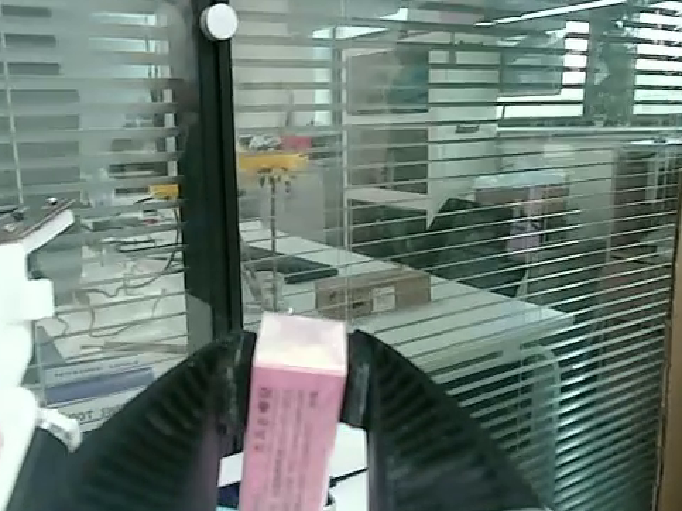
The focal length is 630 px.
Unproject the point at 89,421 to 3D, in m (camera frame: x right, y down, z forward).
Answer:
(-0.251, 0.166, 0.630)

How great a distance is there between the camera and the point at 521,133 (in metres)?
0.816

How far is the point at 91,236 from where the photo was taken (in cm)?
58.0

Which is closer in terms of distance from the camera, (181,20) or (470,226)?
(181,20)

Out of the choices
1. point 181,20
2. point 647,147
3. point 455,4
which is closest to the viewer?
point 181,20

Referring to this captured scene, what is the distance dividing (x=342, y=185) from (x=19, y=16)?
0.343 metres

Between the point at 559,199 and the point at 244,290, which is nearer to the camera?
the point at 244,290

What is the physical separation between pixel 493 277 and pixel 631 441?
0.424 meters

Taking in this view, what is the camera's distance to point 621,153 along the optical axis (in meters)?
0.916

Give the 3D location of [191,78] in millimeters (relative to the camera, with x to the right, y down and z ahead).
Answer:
(-137, -162, 577)

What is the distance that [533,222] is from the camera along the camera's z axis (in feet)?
2.820

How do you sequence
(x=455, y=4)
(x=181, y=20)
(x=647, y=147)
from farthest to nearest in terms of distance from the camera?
1. (x=647, y=147)
2. (x=455, y=4)
3. (x=181, y=20)

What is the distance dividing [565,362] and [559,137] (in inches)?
12.87

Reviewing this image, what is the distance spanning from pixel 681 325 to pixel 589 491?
29.9cm

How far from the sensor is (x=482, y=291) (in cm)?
84.3

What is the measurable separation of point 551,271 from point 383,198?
1.007 feet

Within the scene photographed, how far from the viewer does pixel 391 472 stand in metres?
0.093

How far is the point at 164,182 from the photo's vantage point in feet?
1.954

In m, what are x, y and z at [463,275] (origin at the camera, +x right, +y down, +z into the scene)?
(0.158, 0.026, 0.822)

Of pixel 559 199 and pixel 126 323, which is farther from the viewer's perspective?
pixel 559 199

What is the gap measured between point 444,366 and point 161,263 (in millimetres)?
404

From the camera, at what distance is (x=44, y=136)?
536 millimetres

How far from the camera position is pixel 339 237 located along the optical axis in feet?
2.331
